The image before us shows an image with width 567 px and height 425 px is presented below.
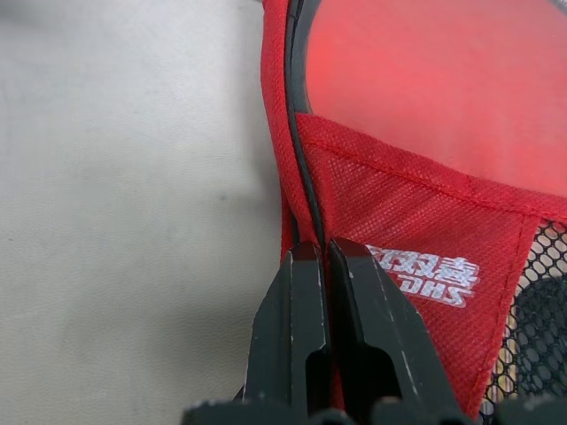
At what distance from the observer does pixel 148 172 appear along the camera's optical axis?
0.390 feet

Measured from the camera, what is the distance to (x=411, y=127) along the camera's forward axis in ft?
0.417

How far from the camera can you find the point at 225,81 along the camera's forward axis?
13.7 centimetres

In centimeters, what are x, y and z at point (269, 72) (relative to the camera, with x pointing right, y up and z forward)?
(-0.3, 4.5, 11.2)

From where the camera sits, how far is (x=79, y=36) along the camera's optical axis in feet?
0.417

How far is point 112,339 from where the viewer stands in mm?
101

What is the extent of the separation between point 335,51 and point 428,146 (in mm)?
49

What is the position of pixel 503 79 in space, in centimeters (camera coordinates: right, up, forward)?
(9.6, 5.7, 14.8)

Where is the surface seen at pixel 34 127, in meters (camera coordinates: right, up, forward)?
(-0.081, 0.028, 0.114)

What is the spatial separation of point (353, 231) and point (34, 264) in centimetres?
9.5

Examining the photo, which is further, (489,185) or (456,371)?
(489,185)

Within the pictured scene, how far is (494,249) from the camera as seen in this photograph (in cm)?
10.8

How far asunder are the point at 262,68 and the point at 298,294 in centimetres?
7.8

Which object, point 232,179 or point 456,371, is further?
point 232,179

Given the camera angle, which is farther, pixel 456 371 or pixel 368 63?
pixel 368 63

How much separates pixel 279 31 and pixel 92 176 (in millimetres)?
78

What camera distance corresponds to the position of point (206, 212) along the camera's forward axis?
12.0cm

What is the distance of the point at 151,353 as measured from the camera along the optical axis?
0.335 feet

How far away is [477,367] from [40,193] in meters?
0.135

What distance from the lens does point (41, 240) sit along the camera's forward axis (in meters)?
0.104

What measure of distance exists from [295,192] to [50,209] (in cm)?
7.6
